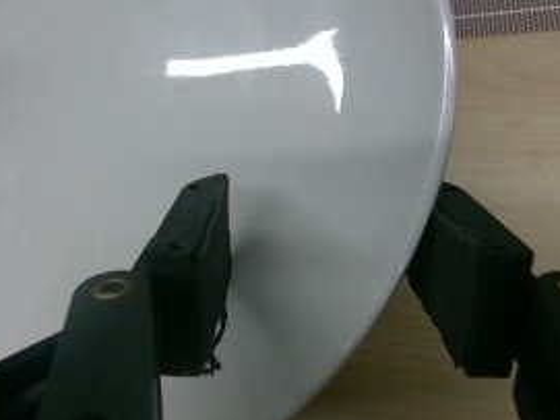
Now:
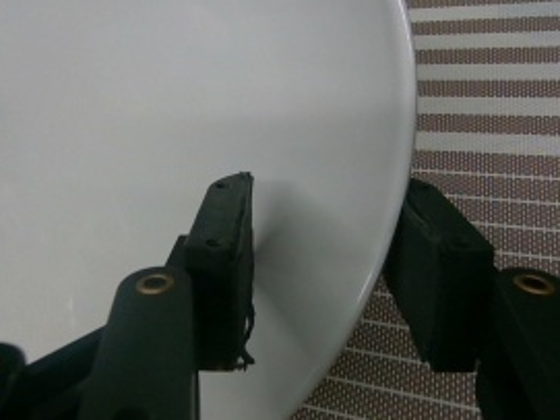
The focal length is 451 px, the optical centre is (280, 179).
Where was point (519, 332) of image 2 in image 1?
on the gripper
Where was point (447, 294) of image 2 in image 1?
on the gripper
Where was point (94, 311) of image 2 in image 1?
out of view
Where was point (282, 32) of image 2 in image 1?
out of view
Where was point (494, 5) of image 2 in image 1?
out of view
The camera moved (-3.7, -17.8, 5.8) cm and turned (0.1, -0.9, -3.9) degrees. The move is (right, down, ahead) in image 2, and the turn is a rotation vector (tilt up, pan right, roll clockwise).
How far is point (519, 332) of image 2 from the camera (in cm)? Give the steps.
In image 1: it moves with the camera, so can't triangulate
Depth ~ 5.8 cm
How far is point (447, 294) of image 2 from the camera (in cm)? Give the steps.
In image 1: it moves with the camera, so can't triangulate
Depth ~ 7.0 cm
